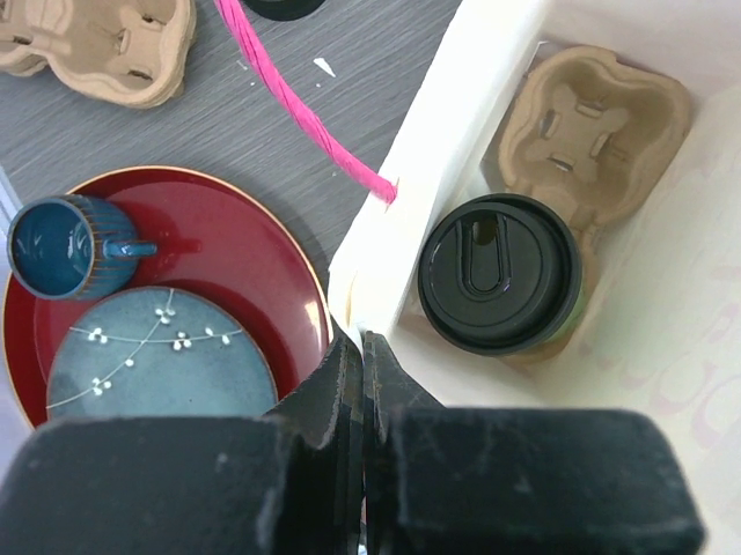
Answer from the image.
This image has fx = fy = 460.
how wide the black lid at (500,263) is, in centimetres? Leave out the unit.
8.2
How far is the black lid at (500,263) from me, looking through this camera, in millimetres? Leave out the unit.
236
